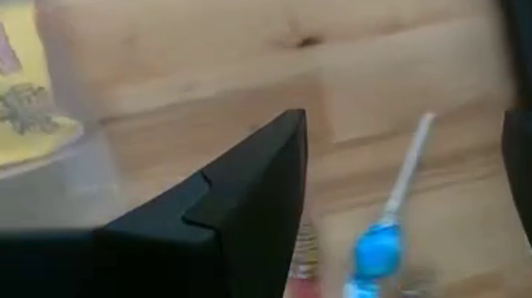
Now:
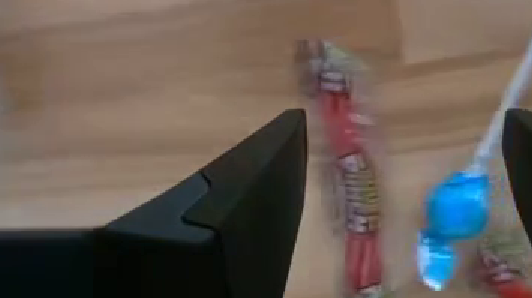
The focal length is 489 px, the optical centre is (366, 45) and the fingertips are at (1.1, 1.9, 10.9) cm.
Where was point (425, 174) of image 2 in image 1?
[351, 228]
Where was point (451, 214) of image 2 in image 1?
[371, 258]
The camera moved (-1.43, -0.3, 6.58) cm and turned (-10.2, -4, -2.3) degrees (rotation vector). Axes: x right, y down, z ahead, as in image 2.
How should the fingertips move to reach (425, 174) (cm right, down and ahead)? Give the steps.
In image 1: (351, 228)
Lens distortion: small
Without the rotation = (351, 228) rotated by (10.2, 4, 2.3) degrees = (380, 134)
Shift in x = 380 − 425 = -45 px
Pixels from centre = 380 − 366 = 14 px
Depth = (focal length × move right − pixels from centre × move ahead) ÷ shift = (489 × (-1.43) − 14 × 6.58) ÷ (-45) = (-699.27 − 92.12) ÷ (-45) = -791.39 ÷ (-45) = 17.6 cm
Right of the camera = (x − centre x) × depth ÷ focal length = (425 − 366) × 17.6 ÷ 489 = 2.1 cm
Down from the camera = (y − centre y) × depth ÷ focal length = (174 − 45) × 17.6 ÷ 489 = 4.6 cm
From the fingertips = (right, down, depth) − fingertips = (2.1, 4.6, 17.6) − (1.1, 1.9, 10.9) = (1.0, 2.7, 6.7) cm
Between the fingers? no
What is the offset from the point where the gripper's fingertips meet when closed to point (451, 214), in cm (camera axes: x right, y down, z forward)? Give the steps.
In image 1: (371, 258)
Lens distortion: small
Without the rotation = (371, 258) rotated by (10.2, 4, 2.3) degrees = (398, 162)
Shift in x = 398 − 451 = -53 px
Pixels from centre = 398 − 366 = 32 px
Depth = (focal length × move right − pixels from centre × move ahead) ÷ shift = (489 × (-1.43) − 32 × 6.58) ÷ (-53) = (-699.27 − 210.56) ÷ (-53) = -909.83 ÷ (-53) = 17.2 cm
Right of the camera = (x − centre x) × depth ÷ focal length = (451 − 366) × 17.2 ÷ 489 = 3.0 cm
Down from the camera = (y − centre y) × depth ÷ focal length = (214 − 45) × 17.2 ÷ 489 = 5.9 cm
From the fingertips = (right, down, depth) − fingertips = (3.0, 5.9, 17.2) − (1.1, 1.9, 10.9) = (1.9, 4.0, 6.3) cm
Between the fingers? no
